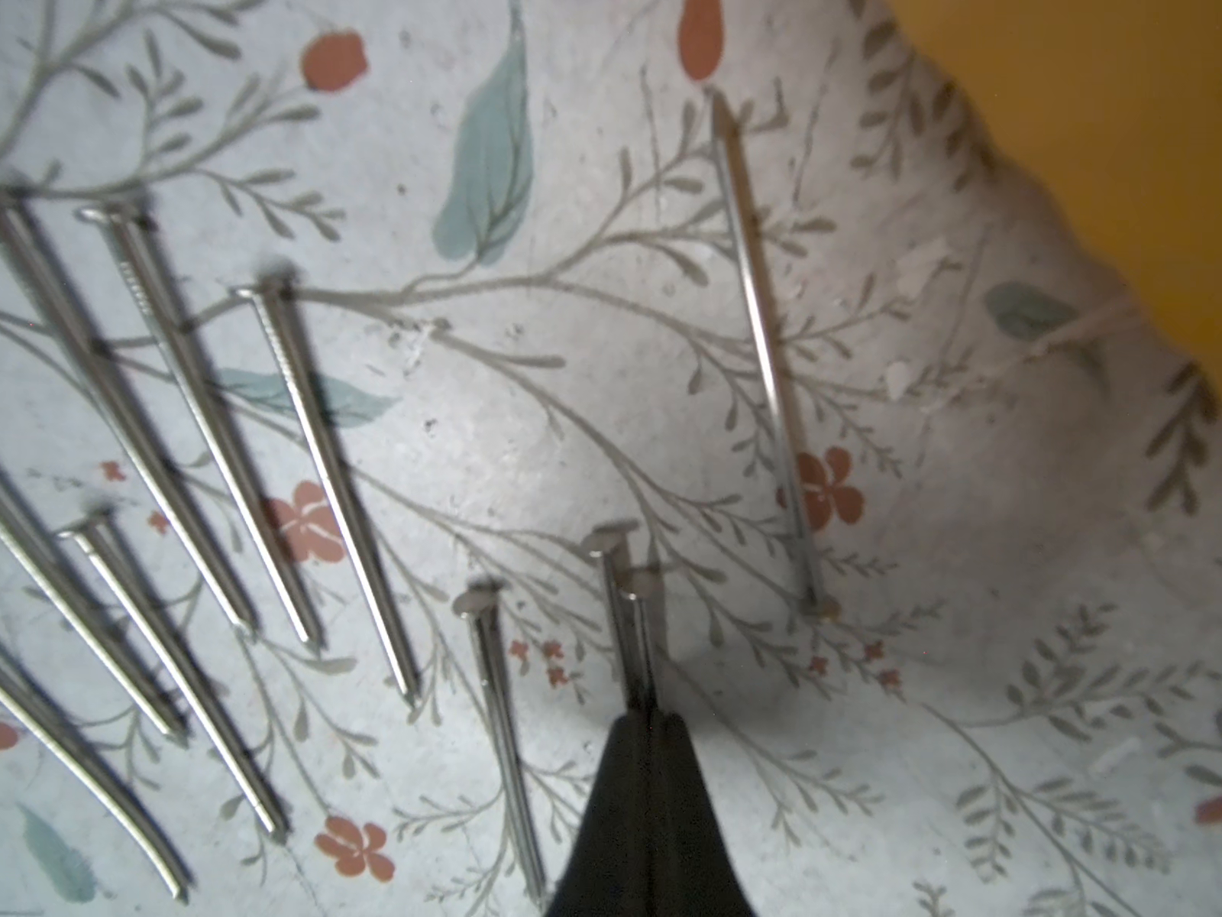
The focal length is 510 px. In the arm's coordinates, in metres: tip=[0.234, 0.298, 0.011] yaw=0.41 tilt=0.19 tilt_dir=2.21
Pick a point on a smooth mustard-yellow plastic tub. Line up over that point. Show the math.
Smooth mustard-yellow plastic tub: pixel (1208, 131)
Where the gripper would land: (660, 722)
Offset right in the image ≈ 0.067 m
Offset up in the image ≈ 0.094 m
Image right, in the arm's axes = (cos(yaw), sin(yaw)) = (cos(0.41), sin(0.41)) = (0.917, 0.399)
Image up, in the arm's axes = (-sin(yaw), cos(yaw)) = (-0.399, 0.917)
Move = offset right × image right + offset up × image up = 0.067 × (0.917, 0.399) + 0.094 × (-0.399, 0.917) = (0.024, 0.113) m
Target = tip + move = (0.234, 0.298) + (0.024, 0.113) = (0.258, 0.411) m
Distance to move = √(0.024² + 0.113²) = 0.116 m
Already lined up (within 0.02 m)? 0.116 ≥ 0.02, so no
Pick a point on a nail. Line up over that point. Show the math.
Nail: pixel (88, 533)
Where the gripper would land: (660, 722)
Offset right in the image ≈ -0.100 m
Offset up in the image ≈ 0.037 m
Image right, in the arm's axes = (cos(yaw), sin(yaw)) = (cos(0.41), sin(0.41)) = (0.917, 0.399)
Image up, in the arm's axes = (-sin(yaw), cos(yaw)) = (-0.399, 0.917)
Move = offset right × image right + offset up × image up = -0.100 × (0.917, 0.399) + 0.037 × (-0.399, 0.917) = (-0.106, -0.006) m
Target = tip + move = (0.234, 0.298) + (-0.106, -0.006) = (0.128, 0.292) m
Distance to move = √((-0.106)² + (-0.006)²) = 0.106 m
Already lined up (within 0.02 m)? 0.106 ≥ 0.02, so no
